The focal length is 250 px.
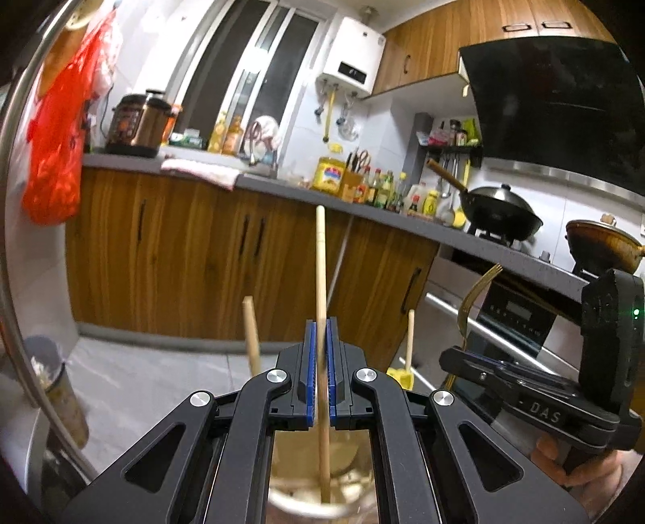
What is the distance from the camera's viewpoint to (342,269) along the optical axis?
1.078 meters

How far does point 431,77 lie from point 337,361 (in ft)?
4.357

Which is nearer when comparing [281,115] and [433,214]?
[433,214]

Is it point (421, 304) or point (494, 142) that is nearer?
point (421, 304)

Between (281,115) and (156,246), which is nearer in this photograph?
(156,246)

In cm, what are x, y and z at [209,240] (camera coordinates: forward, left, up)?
(83.6, 41.6, 9.3)

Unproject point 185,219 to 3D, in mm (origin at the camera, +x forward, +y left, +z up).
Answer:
(772, 486, 166)

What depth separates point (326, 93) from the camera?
1289 mm

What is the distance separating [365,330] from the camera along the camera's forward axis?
0.885 meters

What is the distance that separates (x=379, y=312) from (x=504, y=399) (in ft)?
2.434

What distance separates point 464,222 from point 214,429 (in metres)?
1.300

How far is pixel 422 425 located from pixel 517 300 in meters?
0.539

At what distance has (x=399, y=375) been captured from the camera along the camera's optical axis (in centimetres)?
17.6

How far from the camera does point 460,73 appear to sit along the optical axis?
727 millimetres

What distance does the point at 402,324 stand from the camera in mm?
730

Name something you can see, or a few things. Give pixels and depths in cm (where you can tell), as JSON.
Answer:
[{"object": "grey counter", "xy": [363, 210], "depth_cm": 94.4}, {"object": "wooden chopstick", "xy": [321, 266]}, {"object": "bin", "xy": [57, 387]}, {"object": "cream holder", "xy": [315, 496]}]

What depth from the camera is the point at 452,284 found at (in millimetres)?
593

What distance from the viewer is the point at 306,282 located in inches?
42.18
